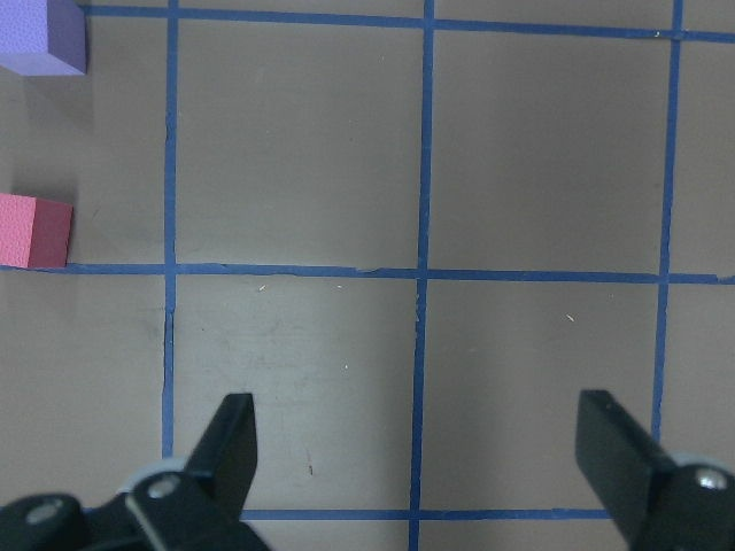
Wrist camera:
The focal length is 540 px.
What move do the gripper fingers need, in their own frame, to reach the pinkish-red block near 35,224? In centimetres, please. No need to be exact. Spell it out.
thirty centimetres to the left, two centimetres up, twenty-nine centimetres forward
